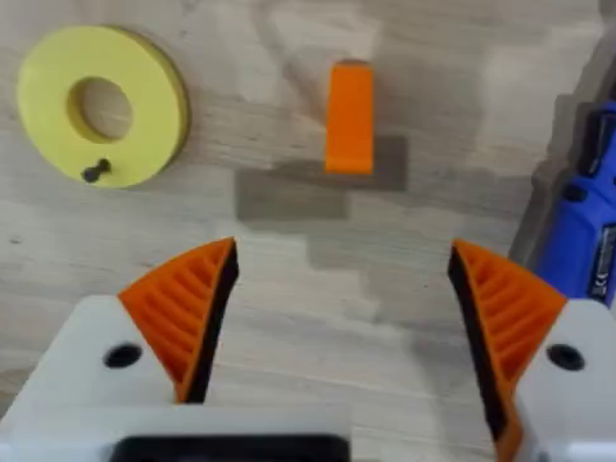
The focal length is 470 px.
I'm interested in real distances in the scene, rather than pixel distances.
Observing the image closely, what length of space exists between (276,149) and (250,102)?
3.1 centimetres

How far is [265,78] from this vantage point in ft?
0.866

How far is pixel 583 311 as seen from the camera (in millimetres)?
111

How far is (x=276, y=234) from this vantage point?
0.300m

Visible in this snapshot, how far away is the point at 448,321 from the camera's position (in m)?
0.317

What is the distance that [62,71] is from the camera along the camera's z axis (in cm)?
25.5

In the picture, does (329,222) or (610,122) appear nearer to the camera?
(610,122)

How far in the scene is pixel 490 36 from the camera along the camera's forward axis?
24.8 centimetres

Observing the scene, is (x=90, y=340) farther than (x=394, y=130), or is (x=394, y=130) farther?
(x=394, y=130)

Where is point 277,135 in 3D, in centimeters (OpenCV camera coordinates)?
(-1.7, -5.6, 27.5)

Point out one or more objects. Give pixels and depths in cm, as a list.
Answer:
- yellow disc [102,105]: 27.3 cm
- small dark screw [94,170]: 26.4 cm

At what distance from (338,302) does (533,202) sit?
0.139 m

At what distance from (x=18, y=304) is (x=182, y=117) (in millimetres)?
184

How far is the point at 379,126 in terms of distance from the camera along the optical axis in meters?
0.269

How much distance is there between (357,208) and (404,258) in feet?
0.152

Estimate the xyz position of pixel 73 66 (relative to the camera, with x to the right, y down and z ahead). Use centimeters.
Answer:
(-12.4, -8.8, 25.4)

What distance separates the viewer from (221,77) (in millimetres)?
265

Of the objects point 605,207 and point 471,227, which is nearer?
point 605,207
